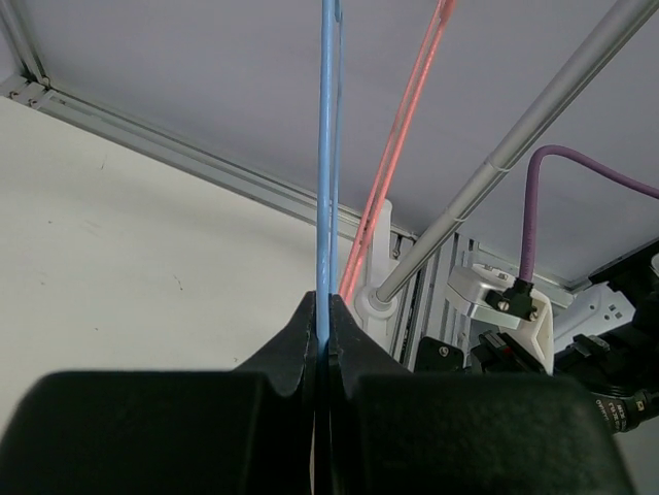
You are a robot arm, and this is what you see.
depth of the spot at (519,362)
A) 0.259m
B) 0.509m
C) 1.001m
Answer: A)
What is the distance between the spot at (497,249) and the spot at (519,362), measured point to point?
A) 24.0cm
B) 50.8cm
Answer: B)
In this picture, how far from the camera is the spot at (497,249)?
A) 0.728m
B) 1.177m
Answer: A)
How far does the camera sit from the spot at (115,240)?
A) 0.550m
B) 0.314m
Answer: A)
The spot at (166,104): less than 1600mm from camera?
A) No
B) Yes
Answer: B)
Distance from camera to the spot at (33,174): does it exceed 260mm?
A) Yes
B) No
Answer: A)
